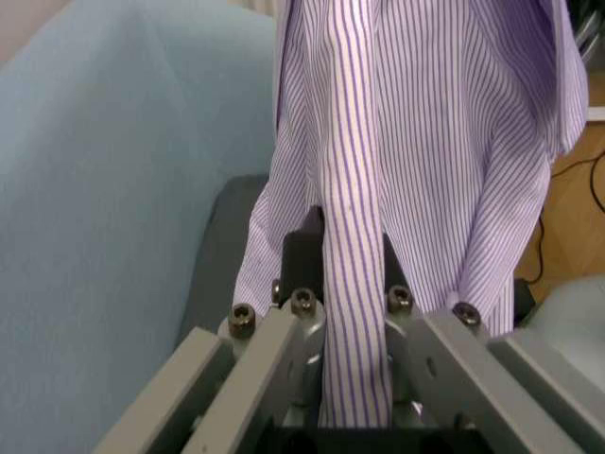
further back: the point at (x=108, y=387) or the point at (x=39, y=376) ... point at (x=108, y=387)
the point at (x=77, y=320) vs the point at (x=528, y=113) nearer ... point at (x=528, y=113)
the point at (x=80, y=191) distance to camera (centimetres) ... 43.1
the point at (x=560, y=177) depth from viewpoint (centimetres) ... 105.3
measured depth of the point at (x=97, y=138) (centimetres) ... 45.9
